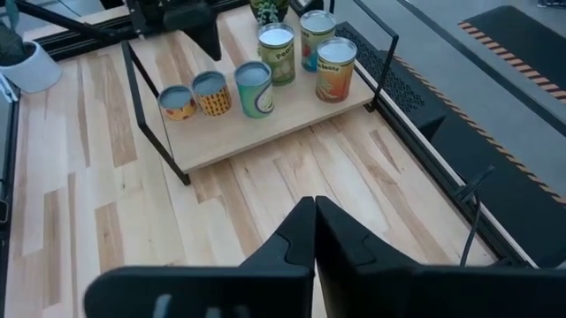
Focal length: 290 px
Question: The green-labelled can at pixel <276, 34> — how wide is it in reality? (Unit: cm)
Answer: 6 centimeters

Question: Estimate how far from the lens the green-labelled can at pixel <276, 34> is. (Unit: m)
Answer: 0.53 meters

